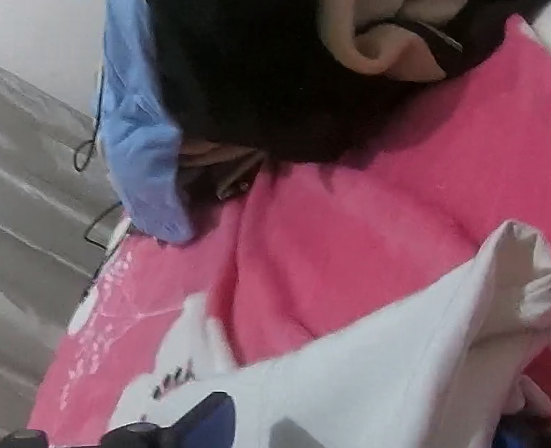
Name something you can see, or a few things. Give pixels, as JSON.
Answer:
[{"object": "white cloth", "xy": [409, 394]}]

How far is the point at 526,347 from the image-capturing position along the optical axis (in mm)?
98

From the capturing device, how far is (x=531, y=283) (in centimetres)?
9.9

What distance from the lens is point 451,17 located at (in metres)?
0.252

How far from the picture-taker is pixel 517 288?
0.325 ft
